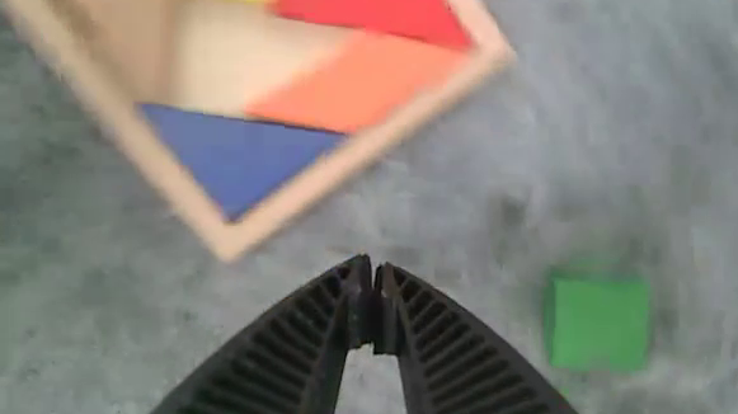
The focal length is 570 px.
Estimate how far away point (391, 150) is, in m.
0.204
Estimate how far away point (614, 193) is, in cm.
21.8
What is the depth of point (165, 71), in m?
0.186
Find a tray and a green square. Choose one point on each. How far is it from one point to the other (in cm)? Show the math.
Tray: pixel (235, 236), depth ≈ 19.8 cm
Green square: pixel (598, 320), depth ≈ 21.5 cm
Gap in the image plane ≈ 13.5 cm
Depth gap = 21.5 - 19.8 = 1.7 cm
Total distance = √(gap in the image plane² + depth gap²) = √(13.5² + 1.7²) = 13.6 cm
